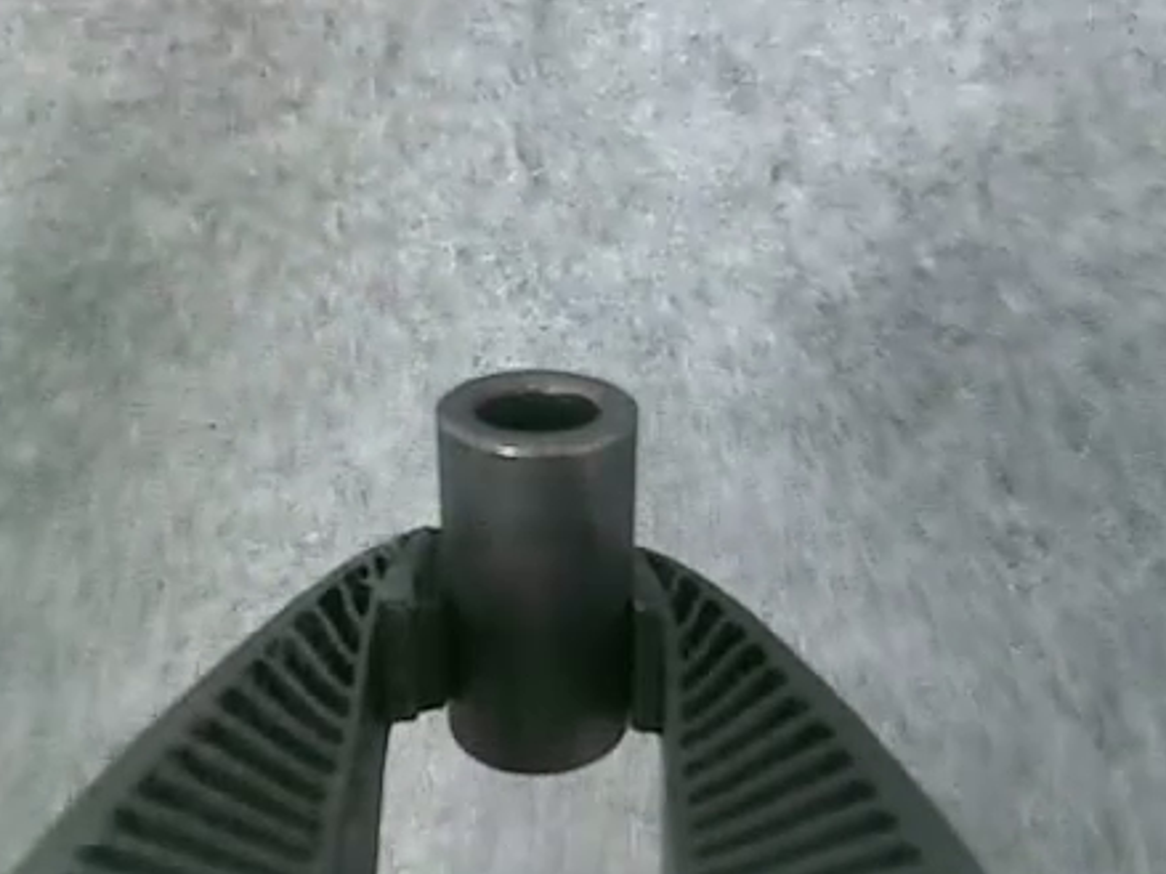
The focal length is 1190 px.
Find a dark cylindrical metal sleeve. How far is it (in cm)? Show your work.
Location: (537, 495)
Endpoints: (536, 370), (536, 774)
Size in the image = 774 - 370 = 404 px
Real size ≈ 4.3 cm
Depth = focal length · real size / size in the image = 1190 · 4.3 / 404 = 12.7 cm
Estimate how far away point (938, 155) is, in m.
0.262
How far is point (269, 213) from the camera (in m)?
0.278
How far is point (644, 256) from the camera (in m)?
0.264
